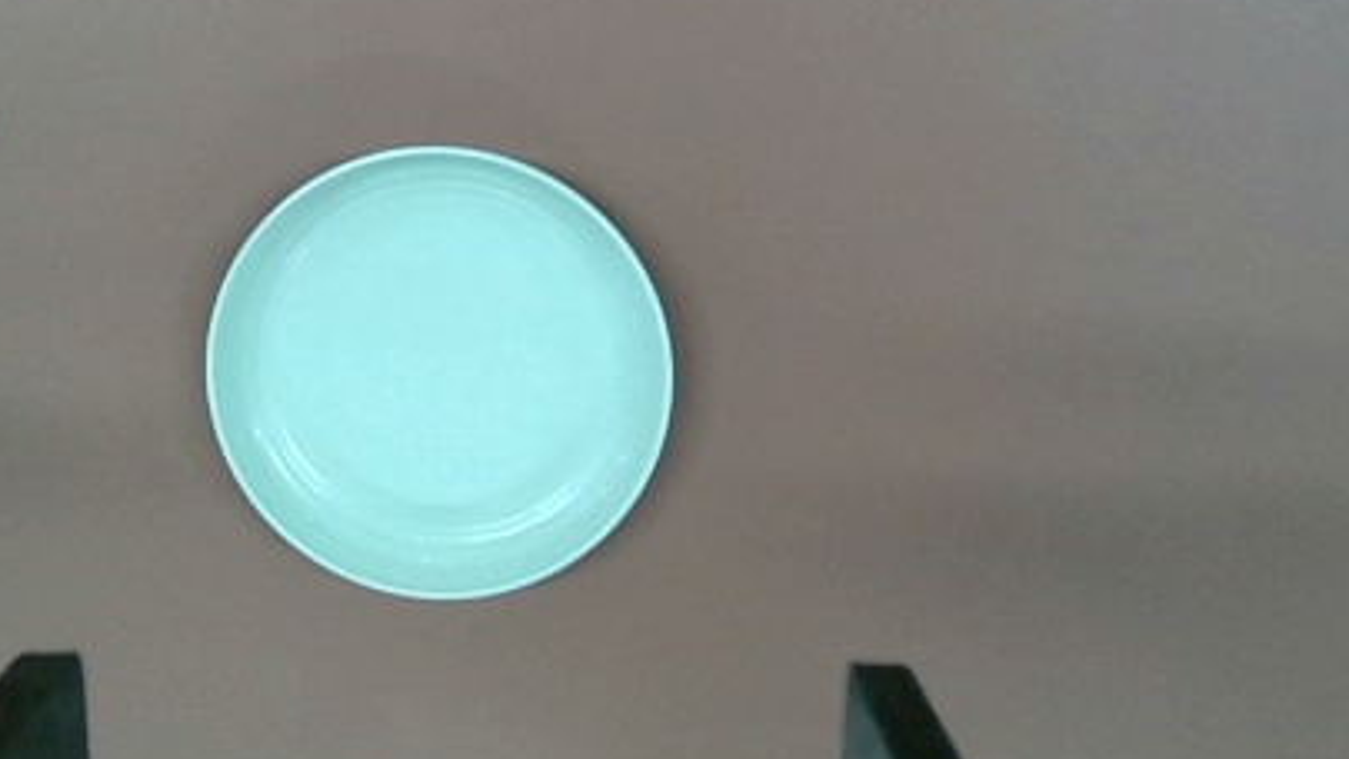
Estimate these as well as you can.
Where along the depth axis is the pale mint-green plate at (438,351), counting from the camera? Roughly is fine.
about 57 cm
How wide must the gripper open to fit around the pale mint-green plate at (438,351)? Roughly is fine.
about 20 cm
